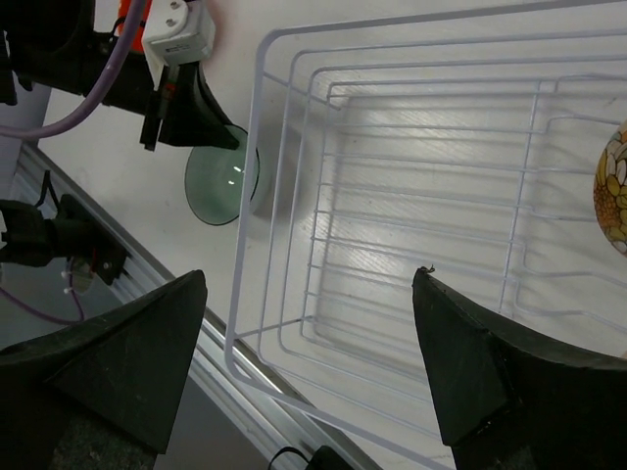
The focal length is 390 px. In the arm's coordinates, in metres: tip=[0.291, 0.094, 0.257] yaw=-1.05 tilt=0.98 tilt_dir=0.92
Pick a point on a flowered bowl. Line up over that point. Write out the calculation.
Flowered bowl: at (610, 185)
Going straight down, the gripper lands at: (448, 252)
Gap right in the image ≈ 0.114 m
Gap up in the image ≈ 0.048 m
Image right, in the arm's axes = (cos(yaw), sin(yaw)) = (cos(-1.05), sin(-1.05)) = (0.498, -0.867)
Image up, in the arm's axes = (-sin(yaw), cos(yaw)) = (0.867, 0.498)
Move = gap right · image right + gap up · image up = 0.114 · (0.498, -0.867) + 0.048 · (0.867, 0.498) = (0.098, -0.075) m
Target = tip + move = (0.291, 0.094) + (0.098, -0.075) = (0.389, 0.019) m
Distance to move = √(0.098² + (-0.075)²) = 0.123 m
Already lined up (within 0.02 m)? 0.123 ≥ 0.02, so no
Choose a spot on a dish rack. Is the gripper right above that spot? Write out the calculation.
Dish rack: at (438, 139)
Going straight down, the gripper lands at: (448, 252)
Gap right in the image ≈ -0.009 m
Gap up in the image ≈ 0.107 m
Image right, in the arm's axes = (cos(yaw), sin(yaw)) = (cos(-1.05), sin(-1.05)) = (0.498, -0.867)
Image up, in the arm's axes = (-sin(yaw), cos(yaw)) = (0.867, 0.498)
Move = gap right · image right + gap up · image up = -0.009 · (0.498, -0.867) + 0.107 · (0.867, 0.498) = (0.088, 0.061) m
Target = tip + move = (0.291, 0.094) + (0.088, 0.061) = (0.379, 0.155) m
Distance to move = √(0.088² + 0.061²) = 0.107 m
Lined up (within 0.02 m)? 0.107 ≥ 0.02, so no
